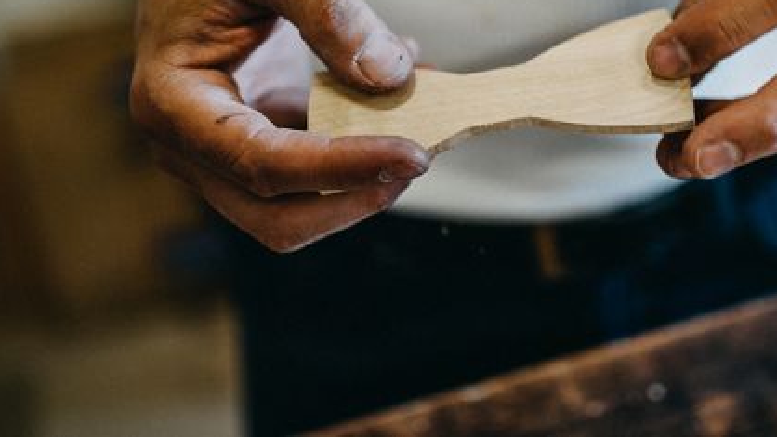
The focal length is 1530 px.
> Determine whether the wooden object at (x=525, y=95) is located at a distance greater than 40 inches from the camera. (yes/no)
no
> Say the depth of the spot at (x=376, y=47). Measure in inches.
19.1 inches
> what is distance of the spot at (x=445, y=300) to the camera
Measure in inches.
25.8 inches
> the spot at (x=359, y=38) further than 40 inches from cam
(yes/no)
no
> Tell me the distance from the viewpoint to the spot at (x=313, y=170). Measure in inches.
18.4 inches
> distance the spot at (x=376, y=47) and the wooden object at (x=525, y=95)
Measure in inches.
2.1 inches
